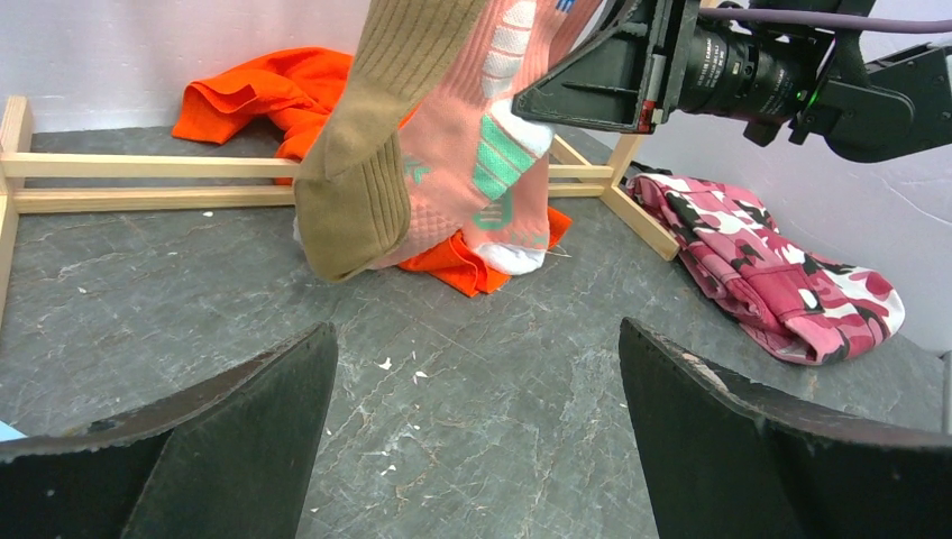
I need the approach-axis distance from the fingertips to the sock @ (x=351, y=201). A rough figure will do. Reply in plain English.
Looking down the gripper's axis, the fingertips are behind the sock @ (x=351, y=201) by 12 cm.
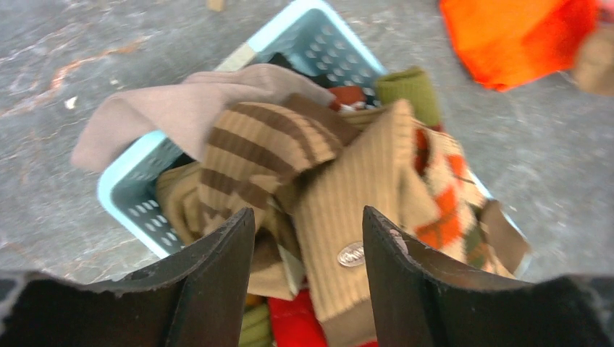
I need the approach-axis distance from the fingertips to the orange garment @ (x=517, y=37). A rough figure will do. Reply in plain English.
Looking down the gripper's axis, the fingertips are behind the orange garment @ (x=517, y=37) by 26 cm.
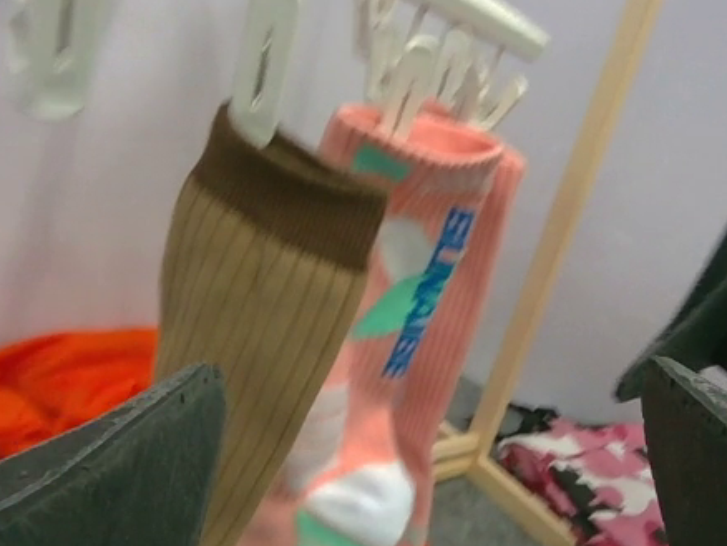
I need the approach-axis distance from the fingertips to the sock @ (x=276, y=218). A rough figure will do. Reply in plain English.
Looking down the gripper's axis, the fingertips are behind the sock @ (x=276, y=218) by 8 cm.
